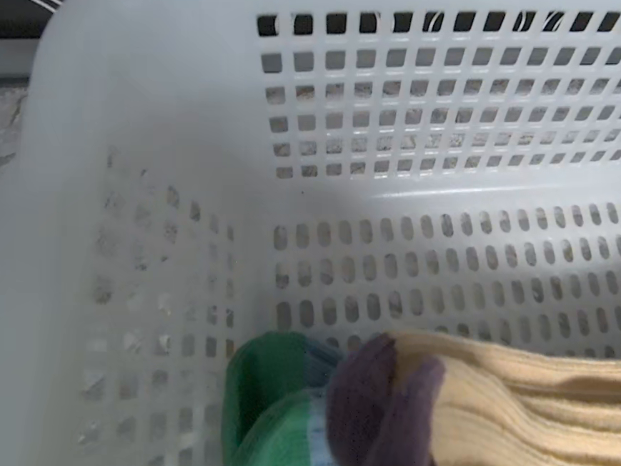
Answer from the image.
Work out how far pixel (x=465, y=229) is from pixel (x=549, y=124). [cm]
5.7 cm

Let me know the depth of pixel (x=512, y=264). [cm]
21.1 cm

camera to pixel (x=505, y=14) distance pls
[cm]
14.0 cm

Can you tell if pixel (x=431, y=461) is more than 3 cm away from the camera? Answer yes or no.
Yes

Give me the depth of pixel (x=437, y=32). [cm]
14.6 cm

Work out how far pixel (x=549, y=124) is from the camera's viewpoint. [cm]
18.2 cm

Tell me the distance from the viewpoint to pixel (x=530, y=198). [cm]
21.3 cm

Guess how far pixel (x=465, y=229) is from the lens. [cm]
21.3 cm

